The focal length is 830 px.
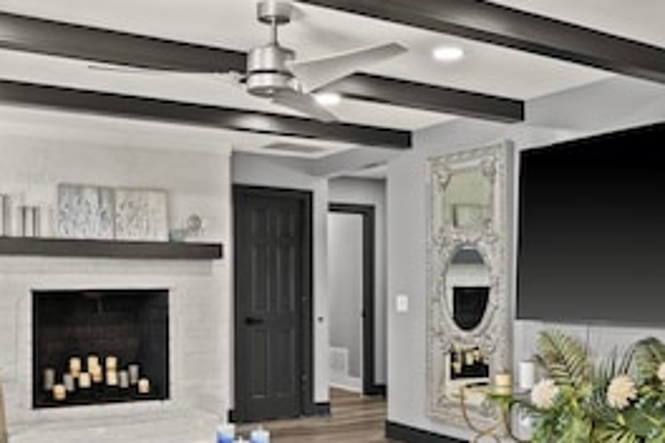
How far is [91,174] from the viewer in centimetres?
637

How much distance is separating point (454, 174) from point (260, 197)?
2219 mm

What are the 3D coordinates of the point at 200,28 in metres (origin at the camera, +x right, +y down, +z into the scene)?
(-0.62, -0.89, 3.95)

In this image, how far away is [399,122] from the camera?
6.08 meters

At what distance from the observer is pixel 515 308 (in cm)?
530

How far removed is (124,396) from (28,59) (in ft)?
10.0

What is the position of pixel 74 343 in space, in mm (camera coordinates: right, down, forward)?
(-2033, 973, 6530)

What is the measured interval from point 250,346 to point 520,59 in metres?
4.02

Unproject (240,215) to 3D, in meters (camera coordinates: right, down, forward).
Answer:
(-0.82, -0.04, 7.47)

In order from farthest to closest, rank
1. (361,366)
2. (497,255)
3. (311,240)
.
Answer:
(361,366)
(311,240)
(497,255)

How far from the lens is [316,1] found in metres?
3.19

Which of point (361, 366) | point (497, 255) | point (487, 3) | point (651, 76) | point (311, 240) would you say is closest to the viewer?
point (487, 3)

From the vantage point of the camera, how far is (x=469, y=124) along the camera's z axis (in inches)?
231

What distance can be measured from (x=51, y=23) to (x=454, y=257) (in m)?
3.19

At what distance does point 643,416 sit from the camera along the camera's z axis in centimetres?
409

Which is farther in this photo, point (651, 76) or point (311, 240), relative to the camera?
point (311, 240)

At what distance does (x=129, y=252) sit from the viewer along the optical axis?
20.9 ft

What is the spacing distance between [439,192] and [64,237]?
9.20ft

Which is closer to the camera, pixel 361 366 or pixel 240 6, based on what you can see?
pixel 240 6

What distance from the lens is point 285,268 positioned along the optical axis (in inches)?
302

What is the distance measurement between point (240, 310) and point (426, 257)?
205 cm

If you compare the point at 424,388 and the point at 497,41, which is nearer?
the point at 497,41

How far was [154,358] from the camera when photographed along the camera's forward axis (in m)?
6.70
